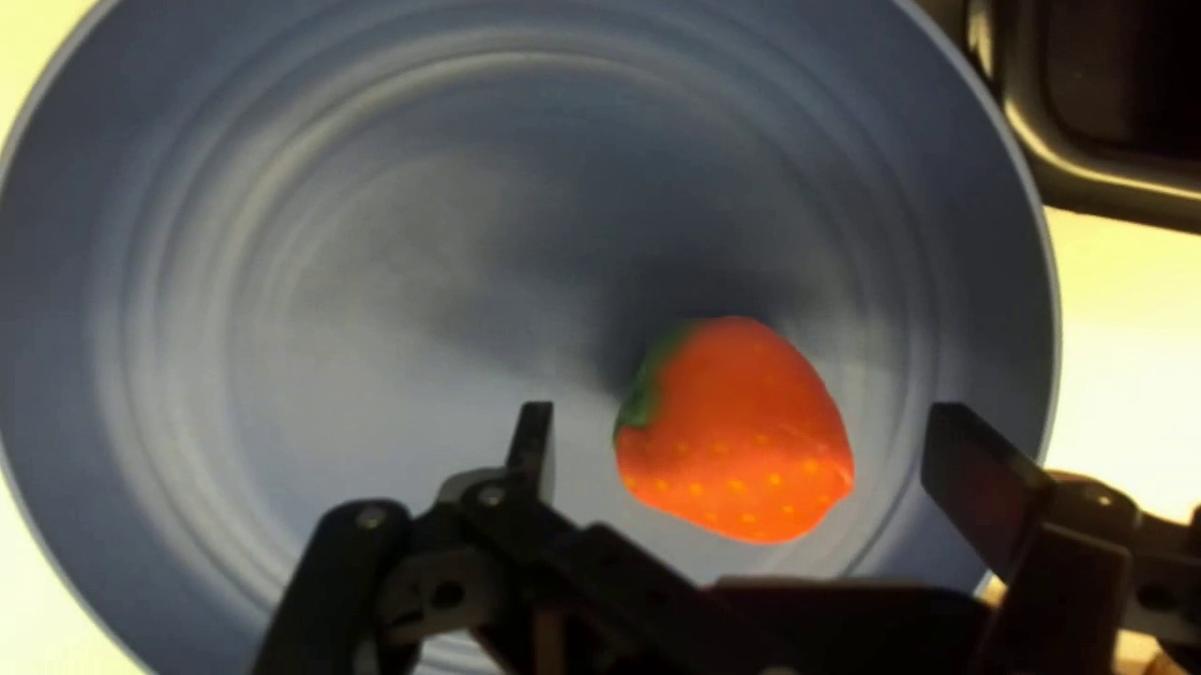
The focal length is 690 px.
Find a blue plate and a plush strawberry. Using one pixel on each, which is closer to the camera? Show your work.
Blue plate: at (375, 272), depth ≈ 18.1 cm
Plush strawberry: at (737, 431), depth ≈ 14.6 cm
Depths: 14.6 < 18.1
Closer to the camera: plush strawberry
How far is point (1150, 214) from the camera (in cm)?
15.5
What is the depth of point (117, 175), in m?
0.158
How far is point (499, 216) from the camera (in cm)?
17.7
